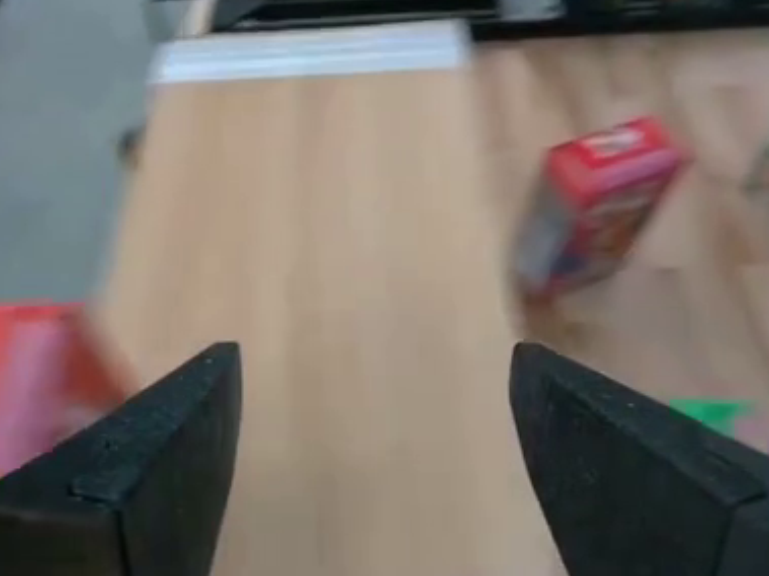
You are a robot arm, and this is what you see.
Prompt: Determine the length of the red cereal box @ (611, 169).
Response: 135 mm

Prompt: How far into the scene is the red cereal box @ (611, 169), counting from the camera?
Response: 370 mm

